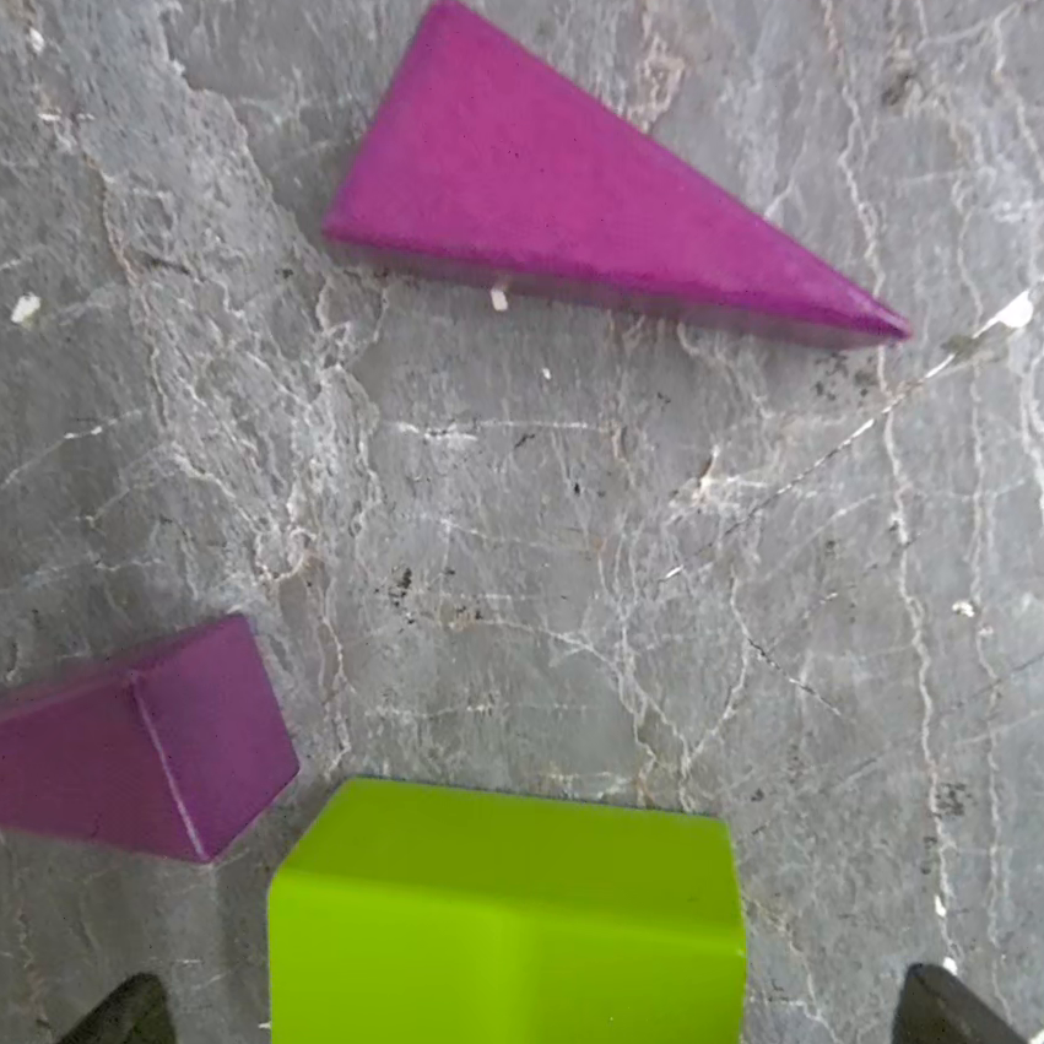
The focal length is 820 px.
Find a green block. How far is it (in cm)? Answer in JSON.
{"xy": [506, 945], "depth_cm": 10.1}
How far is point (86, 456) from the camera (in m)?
0.129
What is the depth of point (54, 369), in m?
0.127
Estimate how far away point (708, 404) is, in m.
0.114
